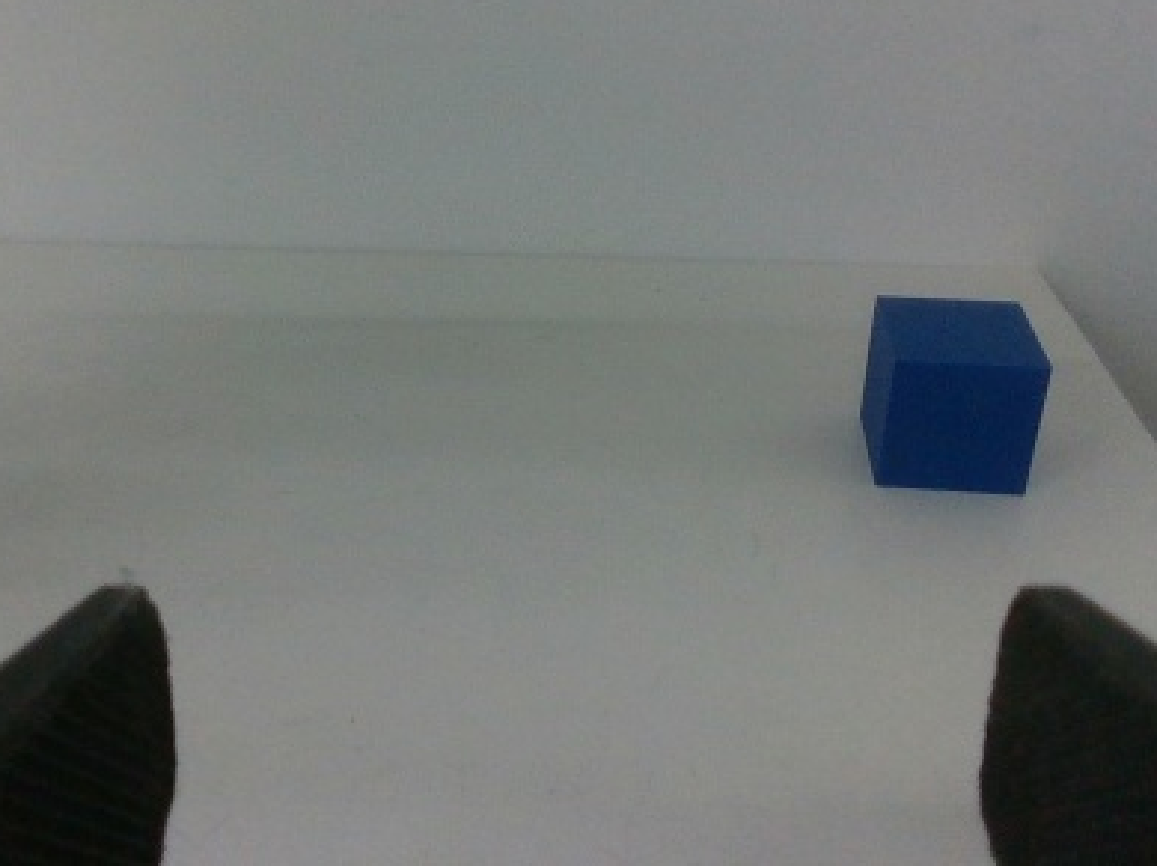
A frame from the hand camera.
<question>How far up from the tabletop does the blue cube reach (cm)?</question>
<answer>5.4 centimeters</answer>
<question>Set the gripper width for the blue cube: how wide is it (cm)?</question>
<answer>5.9 centimeters</answer>
